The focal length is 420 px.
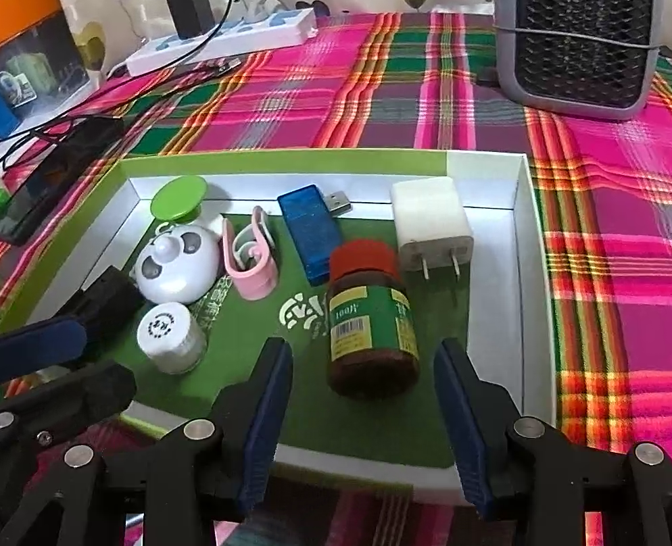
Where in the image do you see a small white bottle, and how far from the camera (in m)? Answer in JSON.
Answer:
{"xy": [167, 335], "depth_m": 0.159}

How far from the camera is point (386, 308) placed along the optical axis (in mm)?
138

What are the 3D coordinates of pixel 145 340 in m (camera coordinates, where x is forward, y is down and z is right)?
(0.159, 0.029, -0.079)

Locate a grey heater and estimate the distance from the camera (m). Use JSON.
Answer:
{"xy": [574, 28], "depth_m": 0.195}

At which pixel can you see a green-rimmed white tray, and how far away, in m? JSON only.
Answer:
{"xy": [532, 303], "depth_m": 0.144}

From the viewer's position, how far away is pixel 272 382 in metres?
0.099

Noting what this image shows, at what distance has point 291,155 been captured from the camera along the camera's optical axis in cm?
20.4

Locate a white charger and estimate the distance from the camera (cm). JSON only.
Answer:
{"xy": [428, 224], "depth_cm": 17.3}

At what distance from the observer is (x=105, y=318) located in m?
0.178

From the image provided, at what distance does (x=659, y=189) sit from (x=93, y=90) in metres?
0.654

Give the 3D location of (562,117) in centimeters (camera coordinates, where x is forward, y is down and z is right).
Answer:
(24.5, -10.7, 15.8)

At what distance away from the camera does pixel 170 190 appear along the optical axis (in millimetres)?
206

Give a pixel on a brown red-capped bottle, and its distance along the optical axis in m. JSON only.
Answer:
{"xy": [371, 314], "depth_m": 0.136}

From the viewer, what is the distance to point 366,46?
1.234 feet

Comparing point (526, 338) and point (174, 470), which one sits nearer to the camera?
point (174, 470)

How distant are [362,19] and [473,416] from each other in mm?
494

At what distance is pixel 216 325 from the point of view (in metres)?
0.182

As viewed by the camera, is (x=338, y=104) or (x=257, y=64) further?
(x=257, y=64)

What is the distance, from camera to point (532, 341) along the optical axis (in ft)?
0.453

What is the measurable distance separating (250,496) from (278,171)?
6.76 inches

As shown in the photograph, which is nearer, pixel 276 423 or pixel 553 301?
pixel 276 423

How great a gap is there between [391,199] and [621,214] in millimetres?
126
